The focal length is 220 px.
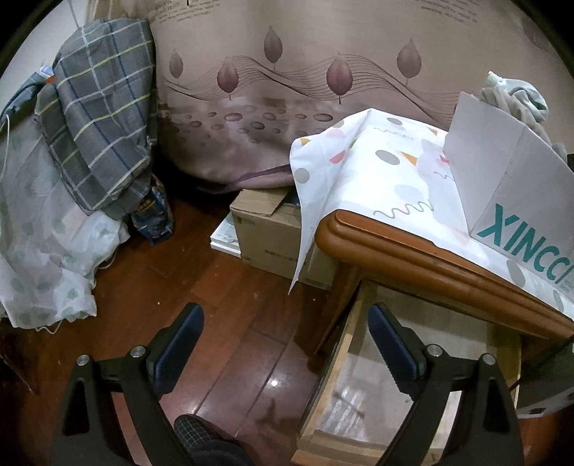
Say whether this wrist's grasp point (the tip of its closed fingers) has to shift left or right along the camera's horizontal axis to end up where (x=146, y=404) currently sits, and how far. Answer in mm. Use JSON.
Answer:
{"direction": "left", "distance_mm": 41}

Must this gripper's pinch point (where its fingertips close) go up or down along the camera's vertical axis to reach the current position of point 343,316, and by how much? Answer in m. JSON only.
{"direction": "down", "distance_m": 0.073}

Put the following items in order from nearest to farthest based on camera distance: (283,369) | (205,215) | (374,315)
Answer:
(374,315) → (283,369) → (205,215)

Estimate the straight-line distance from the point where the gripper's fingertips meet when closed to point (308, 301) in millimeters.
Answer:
519

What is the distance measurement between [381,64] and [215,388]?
0.839m

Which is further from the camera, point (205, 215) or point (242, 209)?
point (205, 215)

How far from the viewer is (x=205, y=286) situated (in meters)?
0.653

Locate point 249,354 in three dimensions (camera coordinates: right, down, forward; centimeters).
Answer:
(-9.5, 29.0, 52.2)

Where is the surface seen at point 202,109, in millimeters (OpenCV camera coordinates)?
(-230, -368, 496)

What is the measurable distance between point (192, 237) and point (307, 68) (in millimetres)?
680

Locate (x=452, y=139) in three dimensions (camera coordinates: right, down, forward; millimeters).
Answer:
(232, -144, 216)

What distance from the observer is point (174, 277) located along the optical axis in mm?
670

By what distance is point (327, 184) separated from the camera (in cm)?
40.6

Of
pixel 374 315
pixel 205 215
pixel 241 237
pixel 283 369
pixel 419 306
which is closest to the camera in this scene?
pixel 374 315

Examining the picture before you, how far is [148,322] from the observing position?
0.560 m

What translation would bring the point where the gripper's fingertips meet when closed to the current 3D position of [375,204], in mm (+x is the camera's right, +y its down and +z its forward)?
(72, -66, 34)

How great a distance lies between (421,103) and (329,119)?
218mm

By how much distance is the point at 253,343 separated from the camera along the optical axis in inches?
21.41

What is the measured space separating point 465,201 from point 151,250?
0.911 metres

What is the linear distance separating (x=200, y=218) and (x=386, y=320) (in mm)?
865

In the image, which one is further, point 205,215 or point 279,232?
point 205,215

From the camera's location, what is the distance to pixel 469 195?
15.8cm

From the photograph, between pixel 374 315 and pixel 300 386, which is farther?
pixel 300 386

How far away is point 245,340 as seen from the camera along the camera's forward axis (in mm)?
546

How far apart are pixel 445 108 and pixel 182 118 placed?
685mm

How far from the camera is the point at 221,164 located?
626 mm

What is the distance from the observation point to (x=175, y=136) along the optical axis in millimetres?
603
